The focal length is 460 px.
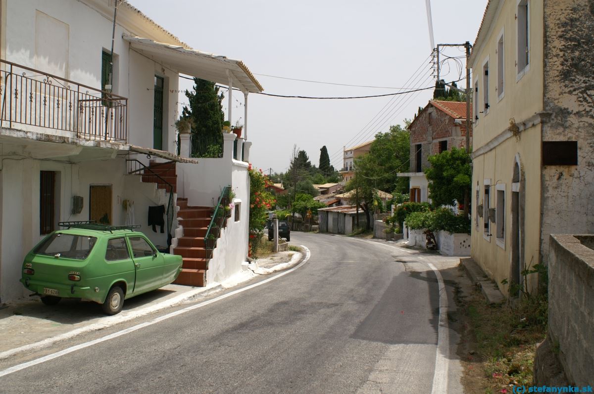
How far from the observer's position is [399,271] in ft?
52.5

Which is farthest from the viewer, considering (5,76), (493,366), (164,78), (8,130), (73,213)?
(164,78)

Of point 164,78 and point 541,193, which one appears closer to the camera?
point 541,193

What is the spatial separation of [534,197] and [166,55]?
427 inches

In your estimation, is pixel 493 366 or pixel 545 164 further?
pixel 545 164

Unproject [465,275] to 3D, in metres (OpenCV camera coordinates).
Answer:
(5.43, 2.54, 14.74)

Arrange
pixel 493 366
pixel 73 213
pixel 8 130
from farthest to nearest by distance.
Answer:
pixel 73 213
pixel 8 130
pixel 493 366

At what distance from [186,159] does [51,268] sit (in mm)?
5409

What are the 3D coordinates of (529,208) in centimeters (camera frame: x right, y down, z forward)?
(425, 22, 834)

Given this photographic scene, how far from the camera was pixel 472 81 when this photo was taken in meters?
17.0

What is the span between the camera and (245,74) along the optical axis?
1424 cm

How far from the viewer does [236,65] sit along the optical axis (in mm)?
13281

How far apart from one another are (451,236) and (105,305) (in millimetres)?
18921

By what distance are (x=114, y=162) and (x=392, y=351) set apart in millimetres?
9024

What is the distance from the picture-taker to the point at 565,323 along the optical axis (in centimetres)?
446

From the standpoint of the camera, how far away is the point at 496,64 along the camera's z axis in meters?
12.1

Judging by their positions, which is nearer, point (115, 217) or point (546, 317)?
point (546, 317)

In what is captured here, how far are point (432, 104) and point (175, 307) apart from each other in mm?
33346

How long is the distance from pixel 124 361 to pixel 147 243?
12.6ft

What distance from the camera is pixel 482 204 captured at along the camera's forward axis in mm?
14711

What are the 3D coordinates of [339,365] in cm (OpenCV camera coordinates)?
(56, 219, 592)

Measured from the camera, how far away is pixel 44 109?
8375 millimetres

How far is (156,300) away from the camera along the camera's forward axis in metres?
9.41
